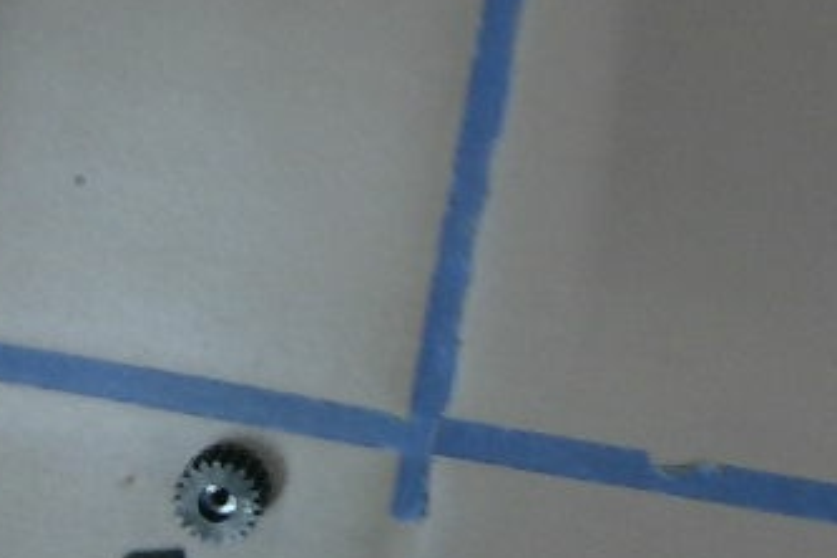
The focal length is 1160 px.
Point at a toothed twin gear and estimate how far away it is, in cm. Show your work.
Pixel: (224, 488)
Edge pixels: (187, 469), (256, 515)
Size in the image = sqrt((256 - 187)**2 + (515 - 469)**2) = 83 px
Real size ~ 2.0 cm
Depth = focal length * real size / size in the image = 1160 * 2.0 / 83 = 28.0 cm
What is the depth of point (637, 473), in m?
0.282
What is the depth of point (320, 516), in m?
0.288
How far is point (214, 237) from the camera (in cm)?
28.0
